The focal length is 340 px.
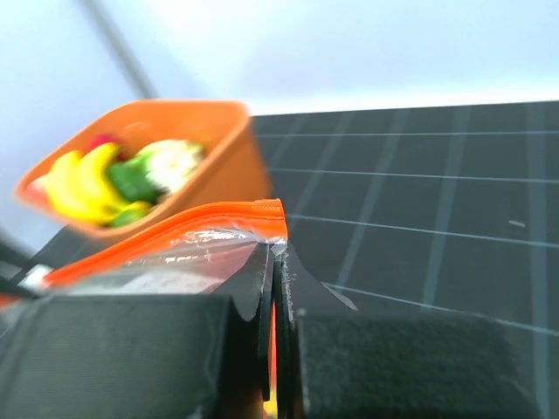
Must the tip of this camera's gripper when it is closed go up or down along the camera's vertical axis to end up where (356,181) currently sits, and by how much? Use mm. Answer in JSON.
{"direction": "up", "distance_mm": 63}

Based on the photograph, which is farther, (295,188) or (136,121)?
(136,121)

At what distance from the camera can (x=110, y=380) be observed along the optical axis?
0.098 ft

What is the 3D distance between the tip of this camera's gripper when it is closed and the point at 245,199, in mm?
358

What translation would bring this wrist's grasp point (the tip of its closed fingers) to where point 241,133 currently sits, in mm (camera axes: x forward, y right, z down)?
(301, -49, -117)

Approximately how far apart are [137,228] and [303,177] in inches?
12.42

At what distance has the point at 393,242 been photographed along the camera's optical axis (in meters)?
0.454

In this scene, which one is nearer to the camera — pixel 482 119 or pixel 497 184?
pixel 497 184

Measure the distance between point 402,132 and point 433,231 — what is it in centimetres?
23.3

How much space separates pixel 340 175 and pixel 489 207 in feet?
0.743

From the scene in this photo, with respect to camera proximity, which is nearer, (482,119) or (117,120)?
(482,119)

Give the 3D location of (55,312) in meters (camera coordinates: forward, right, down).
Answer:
(0.034, -0.022, 0.010)

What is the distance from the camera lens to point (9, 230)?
2.306 ft

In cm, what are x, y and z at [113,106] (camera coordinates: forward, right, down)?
(87.1, -42.8, -26.4)

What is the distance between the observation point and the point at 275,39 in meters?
0.696

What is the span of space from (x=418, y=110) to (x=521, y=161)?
0.702ft

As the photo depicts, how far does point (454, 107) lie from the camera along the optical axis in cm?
60.9

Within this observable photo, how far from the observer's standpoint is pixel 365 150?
1.980 ft

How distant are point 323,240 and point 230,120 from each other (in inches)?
9.48

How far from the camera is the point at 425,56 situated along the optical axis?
1.965 feet

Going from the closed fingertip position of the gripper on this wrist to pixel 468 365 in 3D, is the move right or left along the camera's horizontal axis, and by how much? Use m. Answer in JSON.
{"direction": "right", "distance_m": 0.020}

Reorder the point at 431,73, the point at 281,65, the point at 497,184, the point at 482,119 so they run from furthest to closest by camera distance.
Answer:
the point at 281,65
the point at 431,73
the point at 482,119
the point at 497,184

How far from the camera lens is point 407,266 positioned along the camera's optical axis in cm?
42.2

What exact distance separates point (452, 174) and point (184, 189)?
0.382 metres

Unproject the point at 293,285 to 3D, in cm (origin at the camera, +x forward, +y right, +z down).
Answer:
(9.6, 0.4, 2.1)

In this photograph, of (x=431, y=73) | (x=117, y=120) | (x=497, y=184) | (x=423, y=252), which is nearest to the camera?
(x=423, y=252)

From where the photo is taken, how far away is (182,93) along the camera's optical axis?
3.033ft
